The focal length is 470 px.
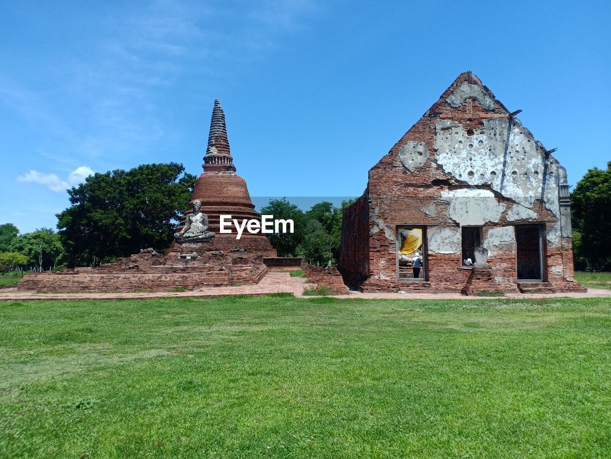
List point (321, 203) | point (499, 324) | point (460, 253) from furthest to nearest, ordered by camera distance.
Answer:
1. point (321, 203)
2. point (460, 253)
3. point (499, 324)

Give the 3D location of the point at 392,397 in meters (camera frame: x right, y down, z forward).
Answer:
(0.72, 1.38, 3.85)

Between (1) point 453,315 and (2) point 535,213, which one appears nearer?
(1) point 453,315

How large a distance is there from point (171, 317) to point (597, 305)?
882cm

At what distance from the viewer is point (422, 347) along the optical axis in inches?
225

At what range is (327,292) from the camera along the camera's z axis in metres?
12.9

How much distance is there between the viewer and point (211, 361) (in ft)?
16.6

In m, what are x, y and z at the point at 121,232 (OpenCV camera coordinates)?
(-13.58, 0.25, 34.25)

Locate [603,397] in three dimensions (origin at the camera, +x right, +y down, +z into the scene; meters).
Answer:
(2.41, 1.36, 3.81)

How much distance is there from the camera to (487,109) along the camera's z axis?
1465 cm

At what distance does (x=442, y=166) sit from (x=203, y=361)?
36.7ft

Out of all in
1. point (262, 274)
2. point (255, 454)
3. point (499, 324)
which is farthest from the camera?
point (262, 274)

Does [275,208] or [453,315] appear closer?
[453,315]

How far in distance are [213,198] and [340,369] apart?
27449 millimetres

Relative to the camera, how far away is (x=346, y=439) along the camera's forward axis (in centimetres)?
309

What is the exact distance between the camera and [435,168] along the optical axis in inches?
563

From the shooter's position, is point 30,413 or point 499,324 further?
point 499,324

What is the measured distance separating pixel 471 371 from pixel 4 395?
13.8 feet

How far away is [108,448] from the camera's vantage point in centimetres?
299

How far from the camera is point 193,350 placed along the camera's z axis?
18.7ft

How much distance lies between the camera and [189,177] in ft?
130

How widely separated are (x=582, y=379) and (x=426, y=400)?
1621mm

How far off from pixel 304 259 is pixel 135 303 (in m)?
20.1
